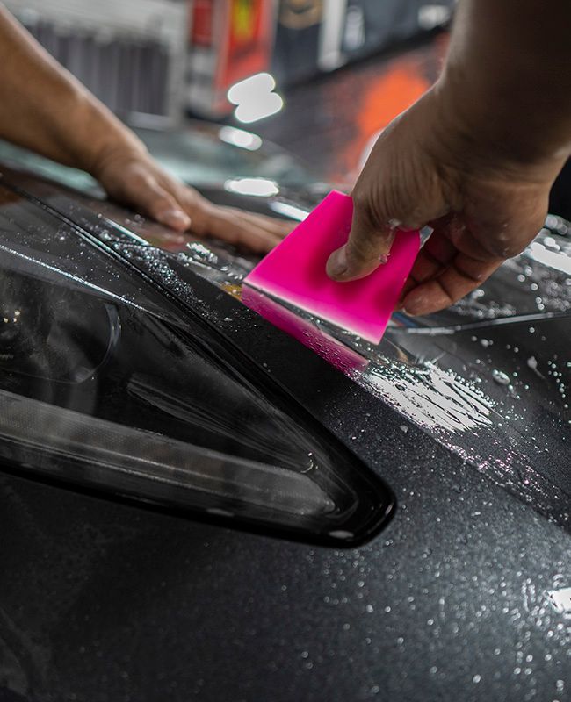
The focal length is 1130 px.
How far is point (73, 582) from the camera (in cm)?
50.2
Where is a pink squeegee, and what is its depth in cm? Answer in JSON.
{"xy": [325, 292], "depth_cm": 67.9}
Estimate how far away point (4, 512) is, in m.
0.519
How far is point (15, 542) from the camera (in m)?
0.511
